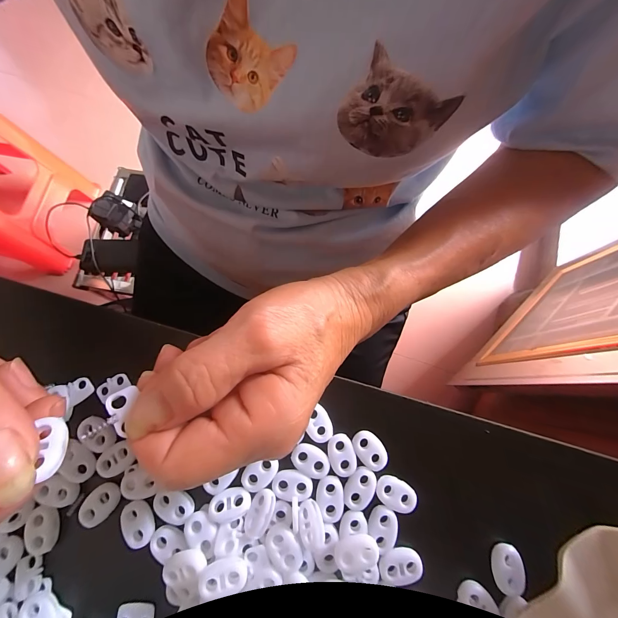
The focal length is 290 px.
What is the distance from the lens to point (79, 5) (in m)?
0.15

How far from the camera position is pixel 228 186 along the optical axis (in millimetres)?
225

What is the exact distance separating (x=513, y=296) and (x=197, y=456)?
1.13 m

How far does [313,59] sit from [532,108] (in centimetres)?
14.0

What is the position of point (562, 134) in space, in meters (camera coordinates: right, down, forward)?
(0.159, -0.109, 0.183)

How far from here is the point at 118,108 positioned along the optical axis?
134.2cm

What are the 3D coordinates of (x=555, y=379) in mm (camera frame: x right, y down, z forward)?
(428, 122, 508)

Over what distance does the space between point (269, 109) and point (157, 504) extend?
8.83 inches

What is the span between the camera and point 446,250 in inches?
6.74

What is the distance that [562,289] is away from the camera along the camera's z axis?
0.75 metres

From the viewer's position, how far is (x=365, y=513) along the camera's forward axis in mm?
163

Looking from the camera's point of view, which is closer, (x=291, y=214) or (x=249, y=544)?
(x=249, y=544)

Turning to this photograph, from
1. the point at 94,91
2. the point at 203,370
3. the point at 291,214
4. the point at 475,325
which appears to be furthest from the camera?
the point at 94,91

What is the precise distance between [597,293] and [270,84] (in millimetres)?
795

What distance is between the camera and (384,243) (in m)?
0.27

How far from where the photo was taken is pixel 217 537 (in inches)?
5.99

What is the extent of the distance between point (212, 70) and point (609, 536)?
0.32 meters

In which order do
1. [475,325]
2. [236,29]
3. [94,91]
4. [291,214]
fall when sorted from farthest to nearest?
1. [94,91]
2. [475,325]
3. [291,214]
4. [236,29]

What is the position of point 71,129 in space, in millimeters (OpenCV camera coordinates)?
(-994, -753, 1226)

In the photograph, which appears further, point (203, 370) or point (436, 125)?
point (436, 125)

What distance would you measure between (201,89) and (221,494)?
225mm

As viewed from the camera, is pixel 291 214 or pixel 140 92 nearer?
pixel 140 92

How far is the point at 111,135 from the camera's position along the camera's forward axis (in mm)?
1341
